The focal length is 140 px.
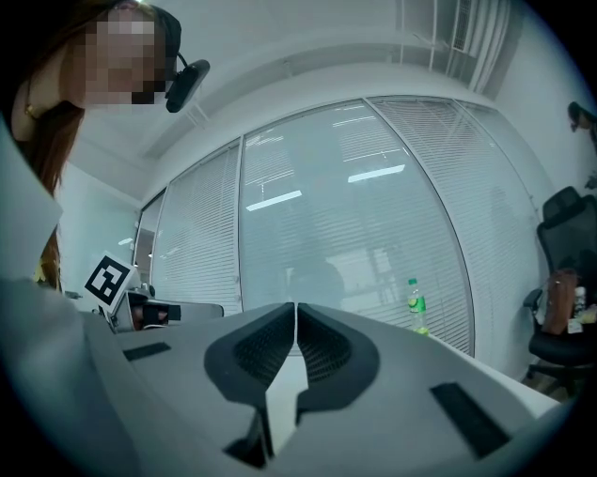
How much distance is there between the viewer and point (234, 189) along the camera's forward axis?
90.7cm

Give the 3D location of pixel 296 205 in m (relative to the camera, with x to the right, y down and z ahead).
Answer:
(-0.010, -0.175, 0.728)

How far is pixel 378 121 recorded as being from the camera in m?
0.729

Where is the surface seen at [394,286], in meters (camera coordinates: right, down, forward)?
(0.401, 0.204, 0.510)

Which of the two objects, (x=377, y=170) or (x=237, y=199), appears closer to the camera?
(x=377, y=170)

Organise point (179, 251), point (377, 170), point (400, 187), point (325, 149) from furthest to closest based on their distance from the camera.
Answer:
point (179, 251)
point (325, 149)
point (377, 170)
point (400, 187)

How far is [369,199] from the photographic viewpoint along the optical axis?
62.8cm

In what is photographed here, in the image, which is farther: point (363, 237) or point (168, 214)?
point (168, 214)

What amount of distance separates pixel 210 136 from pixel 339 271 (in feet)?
6.265

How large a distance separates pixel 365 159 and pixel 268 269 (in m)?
0.795

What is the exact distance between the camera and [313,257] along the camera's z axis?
638mm

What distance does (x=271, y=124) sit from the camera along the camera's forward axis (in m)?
0.997

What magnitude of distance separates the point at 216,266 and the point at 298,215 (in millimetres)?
571

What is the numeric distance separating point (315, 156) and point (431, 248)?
2.582ft

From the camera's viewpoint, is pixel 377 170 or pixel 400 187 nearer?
pixel 400 187

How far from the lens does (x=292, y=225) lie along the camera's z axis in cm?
70.4

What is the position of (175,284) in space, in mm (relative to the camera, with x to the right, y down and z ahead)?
(-941, 353, 857)

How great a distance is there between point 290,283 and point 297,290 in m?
0.046

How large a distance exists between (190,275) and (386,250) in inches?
46.54

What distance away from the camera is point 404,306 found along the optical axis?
18.72 inches

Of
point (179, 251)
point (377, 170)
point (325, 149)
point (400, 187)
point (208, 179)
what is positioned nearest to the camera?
point (400, 187)

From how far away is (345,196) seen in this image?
66.5cm

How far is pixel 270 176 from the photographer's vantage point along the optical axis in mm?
834
